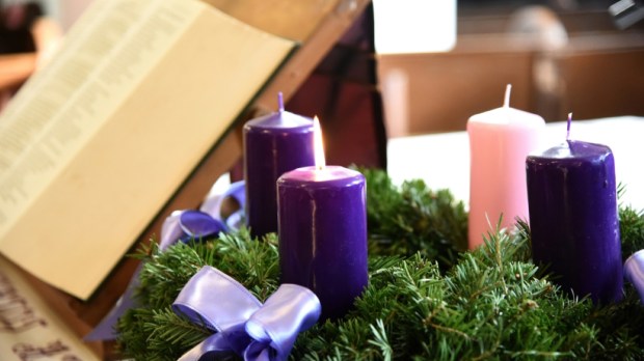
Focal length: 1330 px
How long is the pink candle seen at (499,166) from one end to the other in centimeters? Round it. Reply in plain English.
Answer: The physical length of the pink candle seen at (499,166) comes to roughly 12 cm.
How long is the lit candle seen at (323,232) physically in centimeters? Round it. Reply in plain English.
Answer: The estimated length of the lit candle seen at (323,232) is 13 cm.
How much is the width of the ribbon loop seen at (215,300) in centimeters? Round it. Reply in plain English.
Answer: The estimated width of the ribbon loop seen at (215,300) is 4 cm.
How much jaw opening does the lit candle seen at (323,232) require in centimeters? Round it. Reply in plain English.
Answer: A gripper closing on the lit candle seen at (323,232) needs an opening of about 6 cm.
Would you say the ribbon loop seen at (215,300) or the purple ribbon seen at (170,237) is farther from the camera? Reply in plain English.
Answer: Of the ribbon loop seen at (215,300) and the purple ribbon seen at (170,237), the more distant from the viewpoint is the purple ribbon.
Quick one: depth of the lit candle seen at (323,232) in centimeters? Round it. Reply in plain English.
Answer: The lit candle seen at (323,232) appears at a camera distance of 87 cm.
